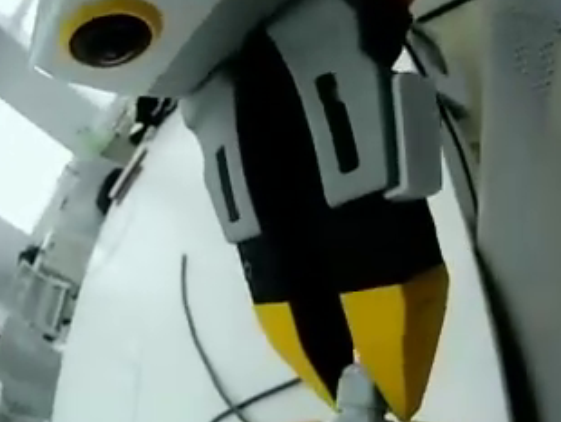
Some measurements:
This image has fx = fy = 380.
Input: How far is point (123,415) from where the picture was taken? Reply in plain English.
Output: Its depth is about 21.9 inches.
Input: How far is point (554,183) from where the picture was taken? Reply in plain English.
Output: Its depth is about 6.0 inches.
Input: How far is point (462,176) from where the picture was taken? Reply in plain English.
Output: Its depth is about 14.0 inches.
Input: How far is point (402,401) from where the picture was taken? Reply in plain English.
Output: Its depth is about 3.6 inches.
Input: How far is point (400,104) from where the picture was taken? Reply in plain English.
Output: Its depth is about 3.2 inches.
Input: How far is point (113,261) from where the picture was taken? Reply in plain English.
Output: Its depth is about 38.8 inches.
Input: what is distance of point (178,185) to the camera
Reply in plain English.
Output: 34.7 inches or so.
